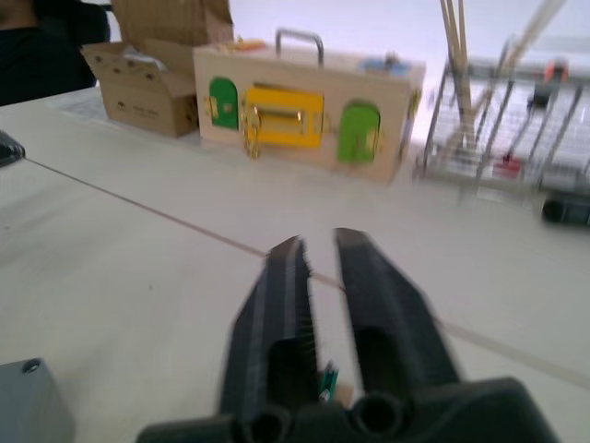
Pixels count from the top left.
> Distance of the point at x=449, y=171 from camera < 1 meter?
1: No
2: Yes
2
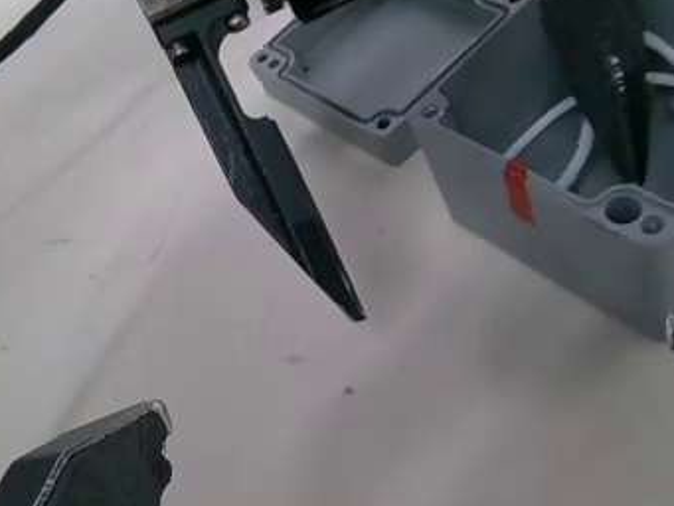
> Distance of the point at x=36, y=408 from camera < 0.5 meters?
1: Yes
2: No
1
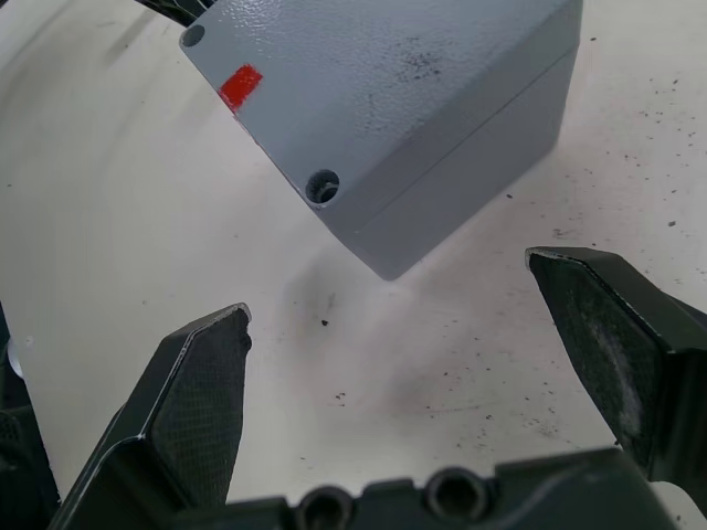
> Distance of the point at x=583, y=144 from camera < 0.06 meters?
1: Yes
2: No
2
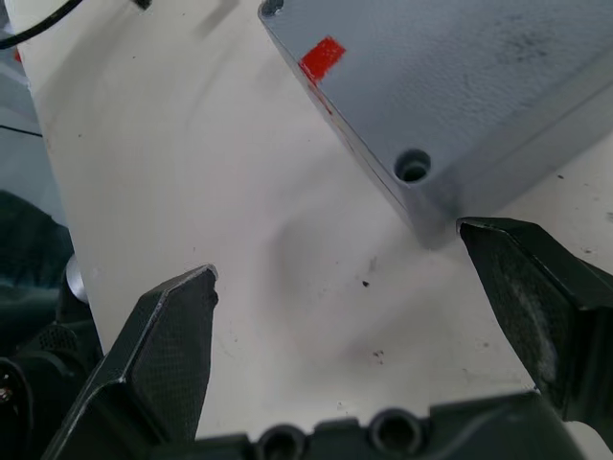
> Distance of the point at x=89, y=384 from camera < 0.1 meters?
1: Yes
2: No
1
